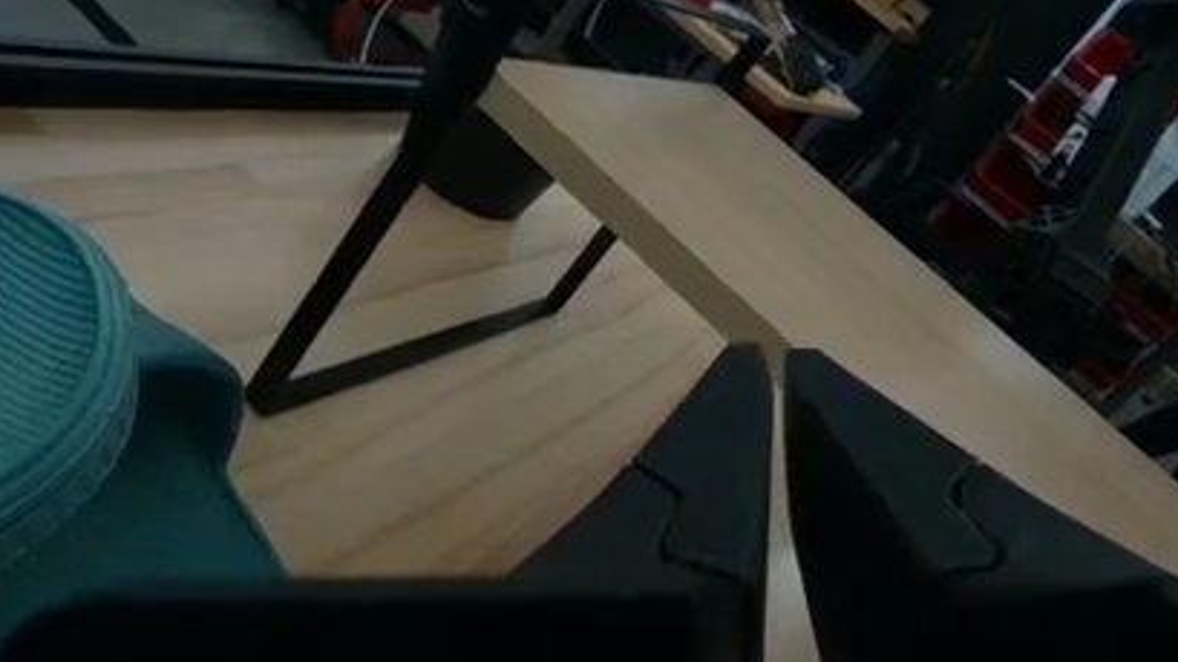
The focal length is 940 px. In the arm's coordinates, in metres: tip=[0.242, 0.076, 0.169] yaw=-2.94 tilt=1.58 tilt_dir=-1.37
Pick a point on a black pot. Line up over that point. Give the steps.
Black pot: at (491, 182)
Spot straight below the gripper: below the image
Offset right in the image ≈ -0.041 m
Offset up in the image ≈ 0.398 m
Image right, in the arm's axes = (cos(yaw), sin(yaw)) = (cos(-2.94), sin(-2.94)) = (-0.980, -0.200)
Image up, in the arm's axes = (-sin(yaw), cos(yaw)) = (0.200, -0.980)
Move = offset right · image right + offset up · image up = -0.041 · (-0.980, -0.200) + 0.398 · (0.200, -0.980) = (0.120, -0.382) m
New position = tip + move = (0.242, 0.076) + (0.120, -0.382) = (0.362, -0.306) m
Distance to move = √(0.120² + (-0.382)²) = 0.400 m
Lined up before the move (within 0.02 m)? 0.400 ≥ 0.02, so no
